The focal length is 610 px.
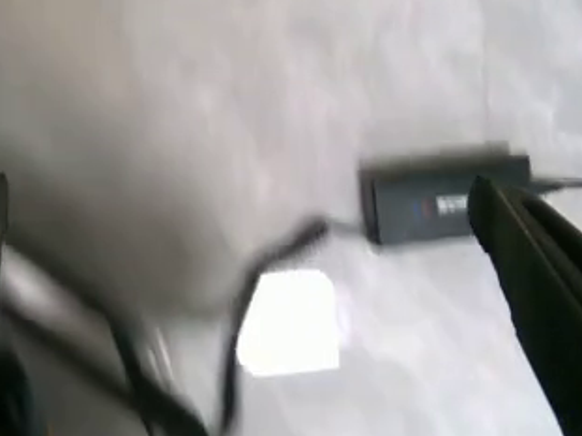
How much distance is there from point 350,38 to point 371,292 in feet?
1.060

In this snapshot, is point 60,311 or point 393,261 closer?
point 60,311

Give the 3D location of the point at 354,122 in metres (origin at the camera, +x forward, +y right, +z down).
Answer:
(0.788, 0.076, -0.121)

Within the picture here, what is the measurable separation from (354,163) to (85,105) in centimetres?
34.5

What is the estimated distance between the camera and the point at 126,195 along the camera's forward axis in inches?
29.64

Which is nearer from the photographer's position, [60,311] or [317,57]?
[60,311]

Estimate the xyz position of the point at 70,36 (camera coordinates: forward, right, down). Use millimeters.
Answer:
(699, -265, -219)

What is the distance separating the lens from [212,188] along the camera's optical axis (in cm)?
77.0

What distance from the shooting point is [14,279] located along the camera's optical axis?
0.508 m

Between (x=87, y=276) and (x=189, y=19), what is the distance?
1.135ft

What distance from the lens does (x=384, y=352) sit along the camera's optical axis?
830mm

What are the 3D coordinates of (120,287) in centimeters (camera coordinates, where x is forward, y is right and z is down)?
(77.3, -22.2, 9.0)

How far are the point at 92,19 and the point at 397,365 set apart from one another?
586 millimetres

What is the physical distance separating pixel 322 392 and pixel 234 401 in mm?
117

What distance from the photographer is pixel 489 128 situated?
81.9cm

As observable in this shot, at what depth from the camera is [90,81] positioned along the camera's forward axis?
715mm

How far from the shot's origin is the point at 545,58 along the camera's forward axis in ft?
2.687

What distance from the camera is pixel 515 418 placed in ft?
2.842

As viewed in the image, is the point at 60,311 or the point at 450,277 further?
the point at 450,277

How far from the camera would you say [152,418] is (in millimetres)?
549

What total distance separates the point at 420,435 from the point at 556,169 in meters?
0.389
